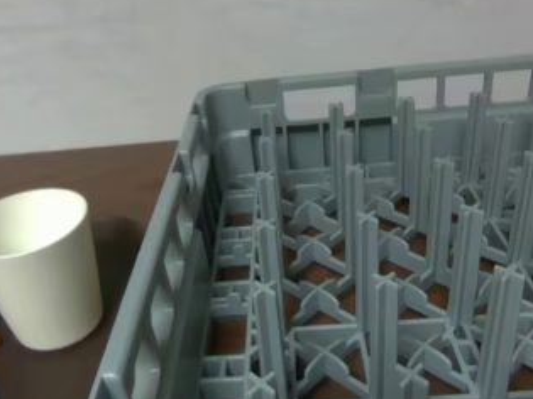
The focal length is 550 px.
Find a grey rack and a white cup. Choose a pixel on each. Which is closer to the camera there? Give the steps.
Grey rack: at (440, 305), depth ≈ 34.4 cm
White cup: at (53, 244), depth ≈ 30.5 cm
Compare the depths: 30.5 < 34.4
Closer: white cup
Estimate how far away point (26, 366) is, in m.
0.339
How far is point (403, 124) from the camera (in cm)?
45.7
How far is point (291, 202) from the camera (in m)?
0.470
